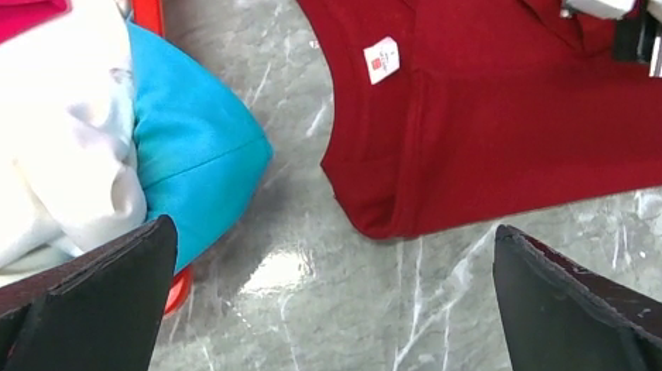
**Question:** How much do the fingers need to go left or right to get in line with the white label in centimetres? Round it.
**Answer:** 2 centimetres to the right

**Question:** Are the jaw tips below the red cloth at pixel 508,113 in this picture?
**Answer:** yes

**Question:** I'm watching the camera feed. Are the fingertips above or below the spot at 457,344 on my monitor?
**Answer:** above

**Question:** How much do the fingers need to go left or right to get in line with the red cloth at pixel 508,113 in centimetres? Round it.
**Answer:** 11 centimetres to the right

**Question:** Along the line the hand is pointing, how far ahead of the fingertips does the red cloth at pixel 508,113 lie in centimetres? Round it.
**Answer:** 18 centimetres

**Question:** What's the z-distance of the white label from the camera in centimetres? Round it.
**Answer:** 37 centimetres

